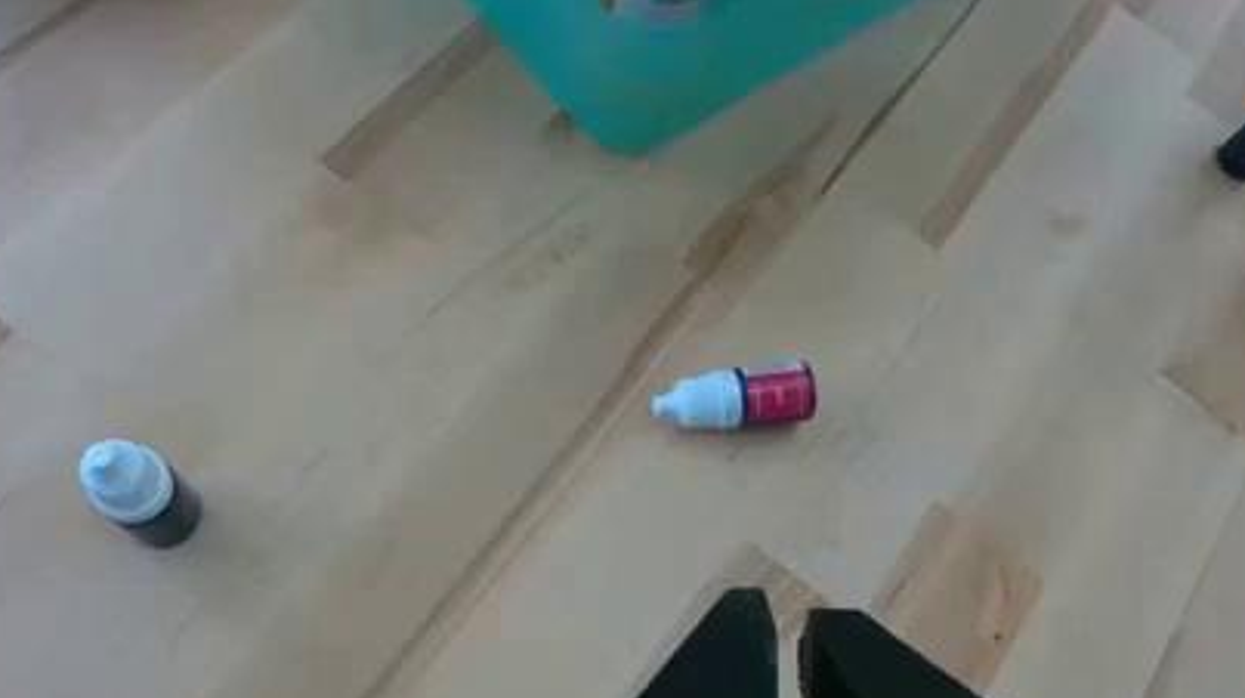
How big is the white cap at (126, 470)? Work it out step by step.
True size ≈ 2.0 cm
Endpoints: (126, 440), (126, 520)
Size in pixels = 520 − 440 = 80 px
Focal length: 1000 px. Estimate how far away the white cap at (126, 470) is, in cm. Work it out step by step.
Distance = focal length × true size / size in pixels = 1000 × 2.0 / 80 = 25.0 cm
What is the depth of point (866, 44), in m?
0.371
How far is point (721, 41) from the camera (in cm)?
31.5
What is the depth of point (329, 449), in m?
0.282
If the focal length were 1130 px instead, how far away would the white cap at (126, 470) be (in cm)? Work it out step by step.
Distance = focal length × true size / size in pixels = 1130 × 2.0 / 80 = 28.2 cm
